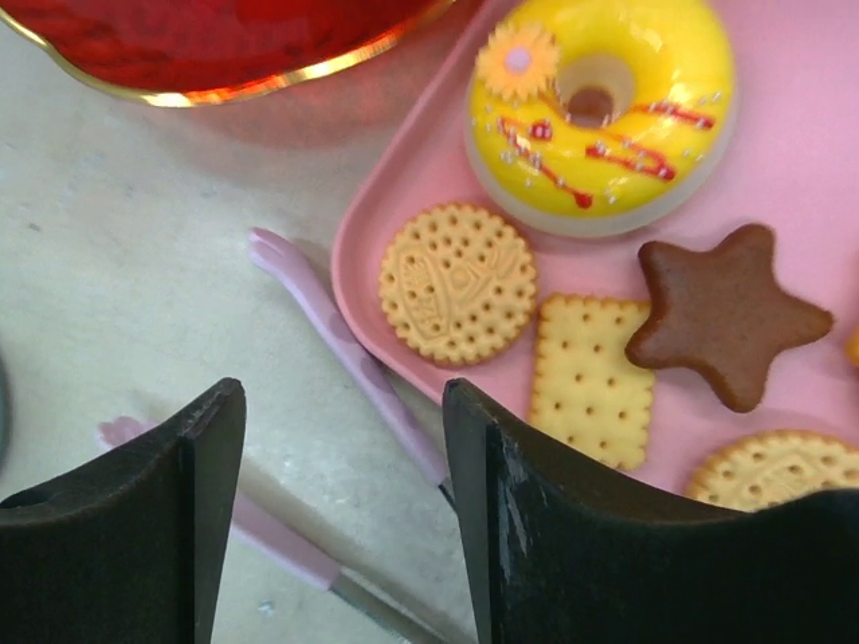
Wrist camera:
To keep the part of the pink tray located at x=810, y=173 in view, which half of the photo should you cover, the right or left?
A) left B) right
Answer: A
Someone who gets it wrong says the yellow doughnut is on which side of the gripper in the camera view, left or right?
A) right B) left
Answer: B
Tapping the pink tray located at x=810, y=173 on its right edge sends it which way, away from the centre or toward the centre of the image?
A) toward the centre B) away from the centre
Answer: A
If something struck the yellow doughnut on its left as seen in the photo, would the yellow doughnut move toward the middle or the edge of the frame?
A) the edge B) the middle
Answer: A
